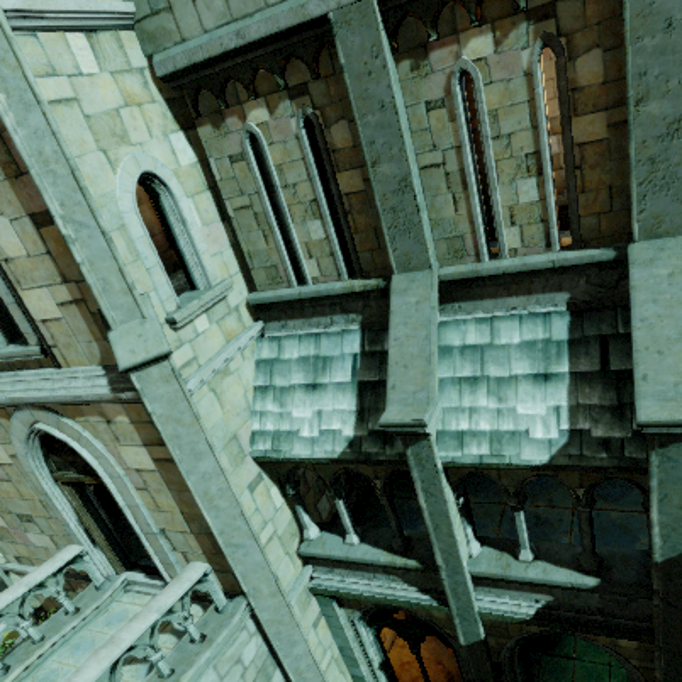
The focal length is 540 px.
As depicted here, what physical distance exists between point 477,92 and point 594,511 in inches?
311

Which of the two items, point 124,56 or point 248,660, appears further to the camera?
point 248,660

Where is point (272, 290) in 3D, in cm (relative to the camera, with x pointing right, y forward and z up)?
(-113, 942, 81)

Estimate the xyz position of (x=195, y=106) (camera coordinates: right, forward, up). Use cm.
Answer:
(-209, 841, 342)

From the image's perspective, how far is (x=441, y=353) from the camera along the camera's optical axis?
8.08 m

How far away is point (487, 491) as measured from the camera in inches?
453

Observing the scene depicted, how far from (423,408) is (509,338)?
163cm

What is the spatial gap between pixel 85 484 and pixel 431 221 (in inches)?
298

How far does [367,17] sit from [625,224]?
13.2 feet

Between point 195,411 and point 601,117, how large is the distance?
639 cm

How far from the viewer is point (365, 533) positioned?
33.1ft

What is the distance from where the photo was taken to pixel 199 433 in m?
7.90

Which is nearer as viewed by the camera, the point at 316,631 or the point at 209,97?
the point at 209,97

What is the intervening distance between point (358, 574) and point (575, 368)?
5.77 metres

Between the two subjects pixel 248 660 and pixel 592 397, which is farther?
pixel 248 660

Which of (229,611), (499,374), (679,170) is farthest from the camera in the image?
(229,611)

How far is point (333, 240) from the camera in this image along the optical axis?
27.9ft

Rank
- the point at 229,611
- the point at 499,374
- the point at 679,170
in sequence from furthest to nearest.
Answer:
the point at 229,611
the point at 499,374
the point at 679,170

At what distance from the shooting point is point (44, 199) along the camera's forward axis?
6771 millimetres

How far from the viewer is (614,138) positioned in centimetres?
638

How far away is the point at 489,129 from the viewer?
22.7 feet

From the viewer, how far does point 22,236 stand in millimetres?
7570

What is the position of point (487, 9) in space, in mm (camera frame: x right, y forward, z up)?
(1698, 6368, 3748)
